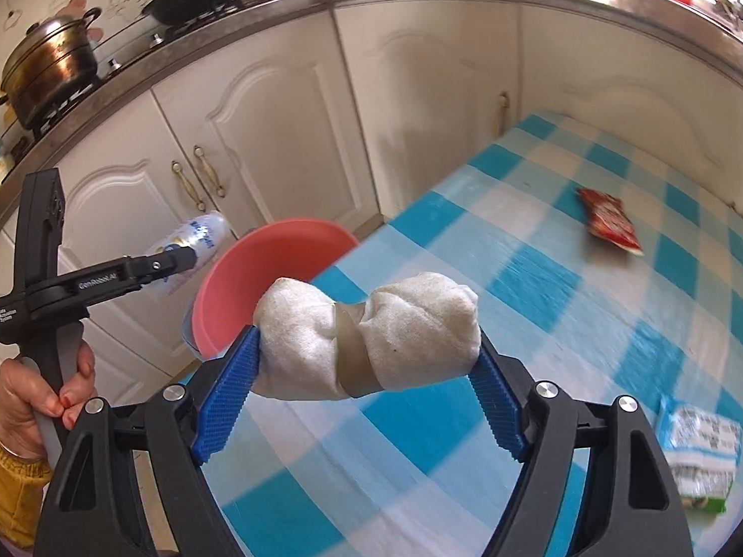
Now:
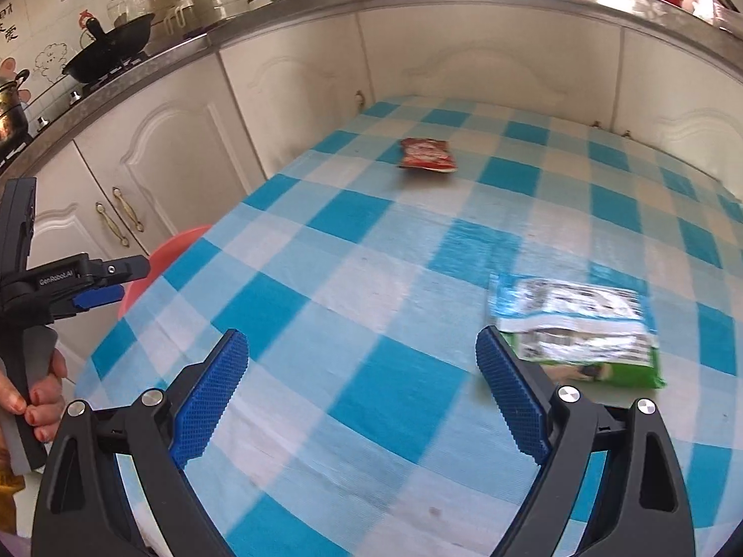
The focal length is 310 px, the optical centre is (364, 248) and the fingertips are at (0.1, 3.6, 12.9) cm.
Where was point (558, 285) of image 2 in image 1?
[701, 416]
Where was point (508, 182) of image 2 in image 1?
[675, 274]
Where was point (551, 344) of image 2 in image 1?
[684, 479]
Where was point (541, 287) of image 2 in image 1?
[690, 417]
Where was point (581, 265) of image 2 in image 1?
[718, 395]
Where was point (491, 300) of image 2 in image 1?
[658, 427]
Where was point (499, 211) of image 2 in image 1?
[670, 314]
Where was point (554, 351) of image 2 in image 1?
[684, 485]
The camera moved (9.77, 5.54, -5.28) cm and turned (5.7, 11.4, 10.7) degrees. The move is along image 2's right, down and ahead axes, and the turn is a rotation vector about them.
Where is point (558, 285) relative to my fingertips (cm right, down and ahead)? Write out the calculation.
Same point in image 1: (701, 416)
Lens distortion: too large to triangulate
Depth ≈ 16.4 cm
Right of the camera ≈ 12.0 cm
Down from the camera ≈ 2.3 cm
From the fingertips = (right, down, depth) − fingertips = (12.0, 2.3, 16.4) − (0.1, 3.6, 12.9) = (11.9, -1.3, 3.5) cm
Between the fingers? no
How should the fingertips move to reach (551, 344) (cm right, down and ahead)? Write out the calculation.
Same point in image 1: (684, 479)
Lens distortion: too large to triangulate
Depth ≈ 13.7 cm
Right of the camera ≈ 9.9 cm
Down from the camera ≈ 5.1 cm
From the fingertips = (right, down, depth) − fingertips = (9.9, 5.1, 13.7) − (0.1, 3.6, 12.9) = (9.8, 1.5, 0.8) cm
Between the fingers? no
